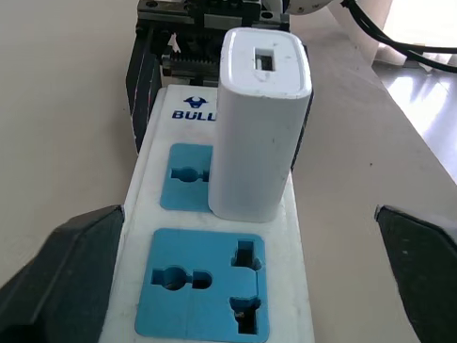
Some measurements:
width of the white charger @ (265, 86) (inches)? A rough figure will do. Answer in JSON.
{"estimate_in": 1}
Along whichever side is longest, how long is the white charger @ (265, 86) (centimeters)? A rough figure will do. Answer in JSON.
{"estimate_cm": 6}
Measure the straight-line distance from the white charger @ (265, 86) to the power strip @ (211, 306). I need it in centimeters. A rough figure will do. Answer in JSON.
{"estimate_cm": 6}
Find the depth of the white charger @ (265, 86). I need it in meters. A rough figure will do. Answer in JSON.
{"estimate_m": 0.10}
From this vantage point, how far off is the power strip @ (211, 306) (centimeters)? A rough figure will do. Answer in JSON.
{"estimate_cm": 10}
